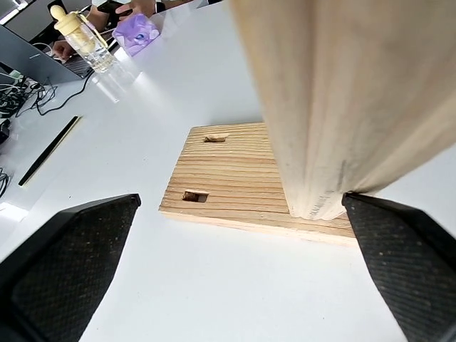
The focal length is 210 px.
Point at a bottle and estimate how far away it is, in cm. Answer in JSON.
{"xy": [76, 31], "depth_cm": 59.1}
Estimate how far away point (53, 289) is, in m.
0.053
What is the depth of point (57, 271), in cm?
5.5
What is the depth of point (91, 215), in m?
0.068
